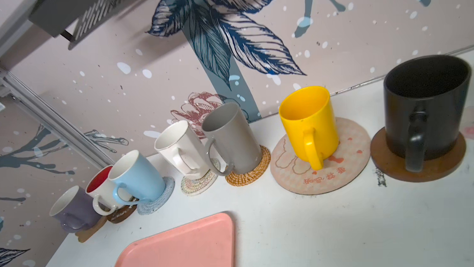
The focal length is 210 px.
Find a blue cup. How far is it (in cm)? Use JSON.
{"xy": [135, 175], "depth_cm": 46.2}
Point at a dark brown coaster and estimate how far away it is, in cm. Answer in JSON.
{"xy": [438, 167], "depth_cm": 27.3}
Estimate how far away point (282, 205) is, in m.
0.357
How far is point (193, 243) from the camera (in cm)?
38.6
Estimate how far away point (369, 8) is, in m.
0.403
